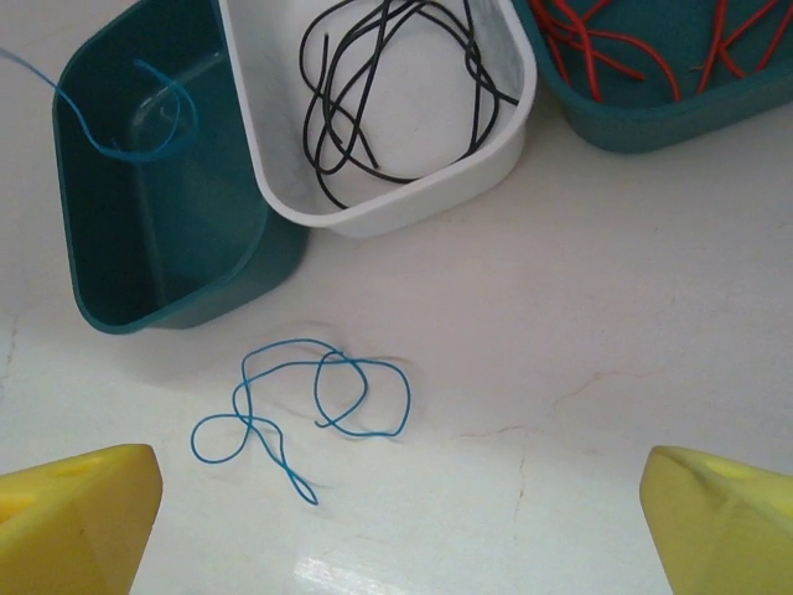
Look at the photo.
* **vertical gripper jog to the white rectangular plastic tub at (419, 110) in wrist frame:** 0.038 meters up
* **depth to the teal bin at (175, 238):** 0.387 meters
* **the white rectangular plastic tub at (419, 110) left or right of hand:** right
* **remaining stroke from fingertips to the white rectangular plastic tub at (419, 110):** 0.279 meters
* **TCP lateral offset to the teal bin at (175, 238):** 0.179 meters to the left
